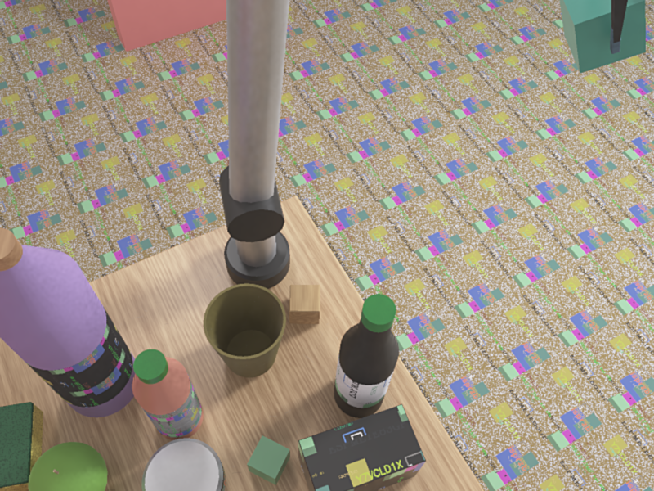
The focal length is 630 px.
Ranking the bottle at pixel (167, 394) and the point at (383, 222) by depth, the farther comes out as the point at (383, 222).
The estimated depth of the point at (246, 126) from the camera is 58.4 cm.
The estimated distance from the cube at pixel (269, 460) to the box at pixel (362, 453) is 10.6 cm.
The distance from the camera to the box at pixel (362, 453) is 64.4 cm.
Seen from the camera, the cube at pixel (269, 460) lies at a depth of 68.0 cm.
